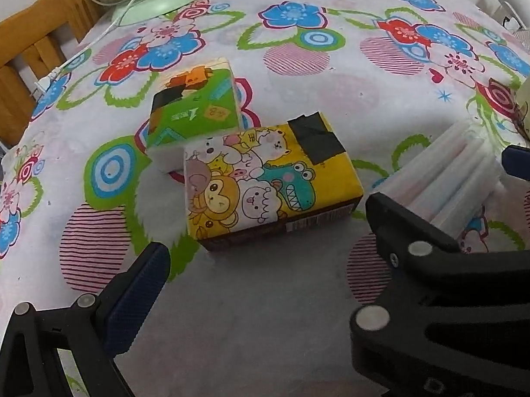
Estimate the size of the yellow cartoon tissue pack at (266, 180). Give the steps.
Real size ≈ 7.3 cm
Opposite edges: (186, 200), (350, 161)
Size in the image = sqrt((350 - 186)^2 + (200 - 161)^2) = 169 px
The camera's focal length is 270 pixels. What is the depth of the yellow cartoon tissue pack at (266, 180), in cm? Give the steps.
Depth = focal length * real size / size in the image = 270 * 7.3 / 169 = 11.7 cm
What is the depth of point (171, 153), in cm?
13.3
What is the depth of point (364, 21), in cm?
24.5
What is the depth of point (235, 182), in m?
0.11
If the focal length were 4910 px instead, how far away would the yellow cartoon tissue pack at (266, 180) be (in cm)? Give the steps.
Depth = focal length * real size / size in the image = 4910 * 7.3 / 169 = 212.1 cm
